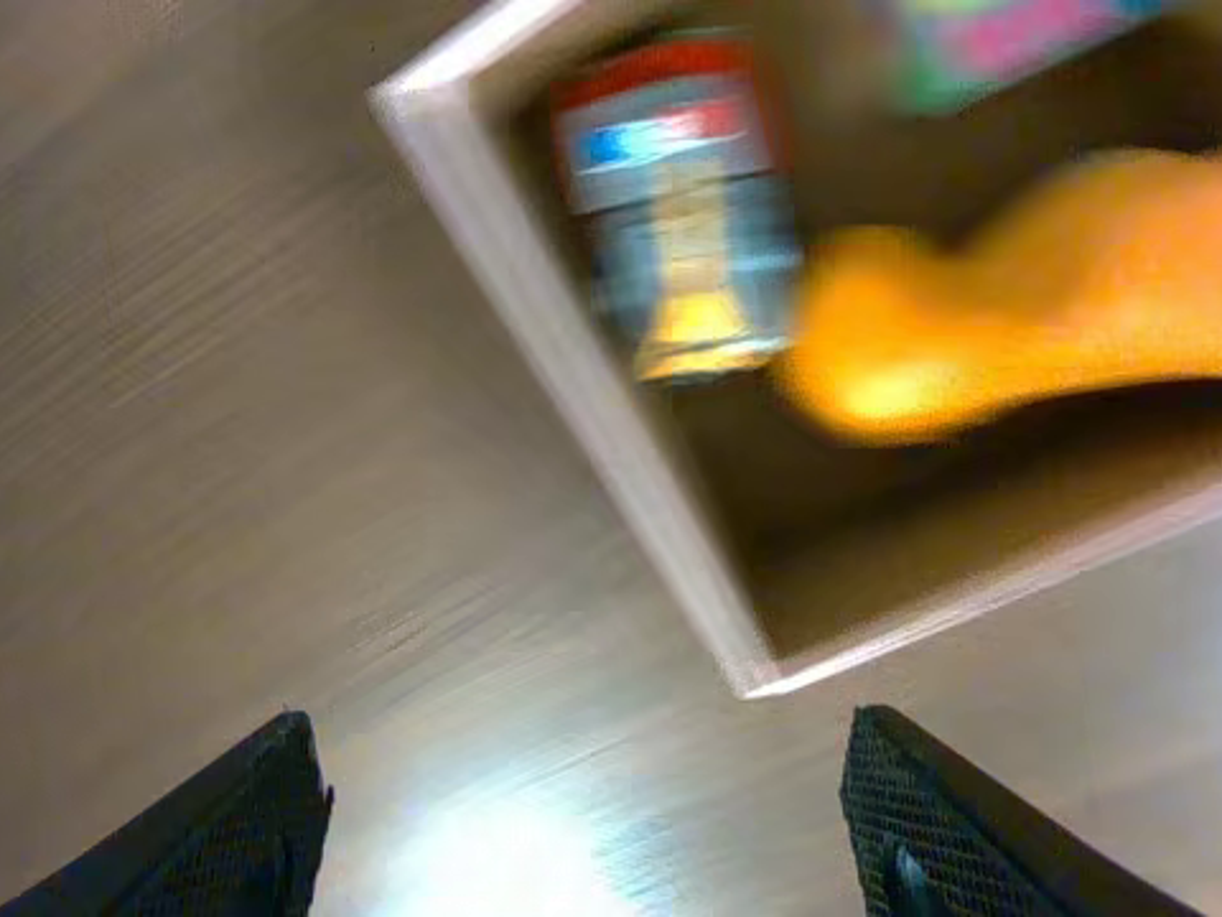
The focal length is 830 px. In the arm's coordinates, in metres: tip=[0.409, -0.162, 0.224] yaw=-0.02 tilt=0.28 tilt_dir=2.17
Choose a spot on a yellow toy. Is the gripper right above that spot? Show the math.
Yellow toy: pixel (1131, 284)
Going straight down, the gripper lands at: (672, 478)
Offset right in the picture ~ 0.110 m
Offset up in the picture ~ 0.052 m
Picture right, in the arm's axes = (cos(yaw), sin(yaw)) = (cos(-0.02), sin(-0.02)) = (1.000, -0.020)
Picture up, in the arm's axes = (-sin(yaw), cos(yaw)) = (0.020, 1.000)
Move = offset right * picture right + offset up * picture up = 0.110 * (1.000, -0.020) + 0.052 * (0.020, 1.000) = (0.111, 0.050) m
New position = tip + move = (0.409, -0.162) + (0.111, 0.050) = (0.520, -0.112) m
Distance to move = sqrt(0.111**2 + 0.050**2) = 0.122 m
Lined up (within 0.02 m)? 0.122 >= 0.02, so no
